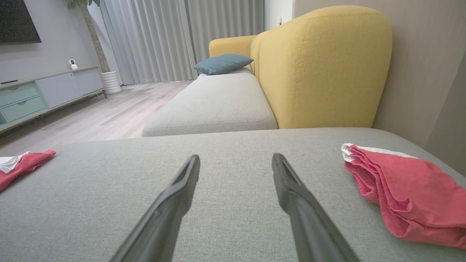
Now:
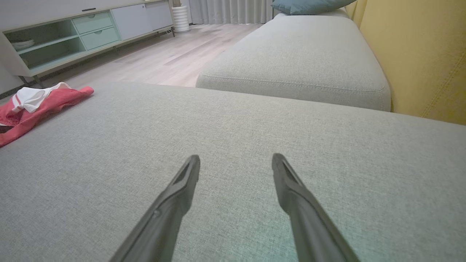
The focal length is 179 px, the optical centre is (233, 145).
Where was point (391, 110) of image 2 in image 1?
[278, 128]
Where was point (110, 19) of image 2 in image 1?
[35, 89]
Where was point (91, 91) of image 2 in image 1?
[54, 152]
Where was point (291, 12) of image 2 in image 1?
[209, 73]
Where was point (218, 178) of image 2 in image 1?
[172, 176]
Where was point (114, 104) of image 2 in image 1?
[82, 158]
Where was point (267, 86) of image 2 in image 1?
[198, 128]
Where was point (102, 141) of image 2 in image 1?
[85, 179]
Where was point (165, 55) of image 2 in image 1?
[100, 116]
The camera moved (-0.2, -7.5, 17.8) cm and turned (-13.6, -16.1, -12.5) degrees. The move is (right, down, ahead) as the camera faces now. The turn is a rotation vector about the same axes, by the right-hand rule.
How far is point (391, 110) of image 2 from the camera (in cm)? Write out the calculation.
Same point in image 1: (278, 128)
Lens distortion: too large to triangulate
Depth ≈ 44.8 cm
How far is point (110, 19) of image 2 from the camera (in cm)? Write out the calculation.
Same point in image 1: (35, 89)
Lens distortion: too large to triangulate
Depth ≈ 190.3 cm
